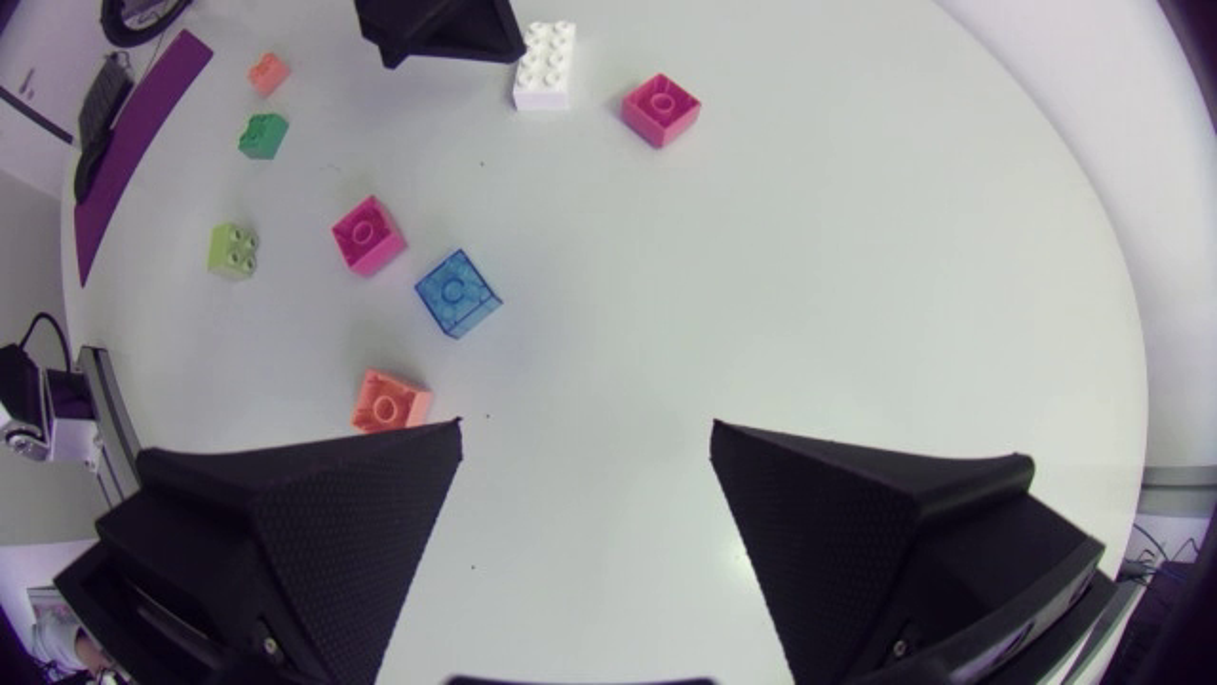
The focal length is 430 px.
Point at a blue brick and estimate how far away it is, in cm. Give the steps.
Position in the image: (459, 295)
Opposite edges: (432, 313), (479, 277)
Size in pixels = sqrt((479 - 432)^2 + (313 - 277)^2) = 59 px
Real size ≈ 2.9 cm
Distance from the camera = focal length * real size / size in pixels = 430 * 2.9 / 59 = 21.1 cm
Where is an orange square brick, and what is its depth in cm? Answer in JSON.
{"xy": [394, 402], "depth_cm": 19.1}
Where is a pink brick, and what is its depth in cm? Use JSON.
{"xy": [369, 238], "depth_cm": 20.6}
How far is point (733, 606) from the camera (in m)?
0.188
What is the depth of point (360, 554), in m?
0.064
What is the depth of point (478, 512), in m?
0.201
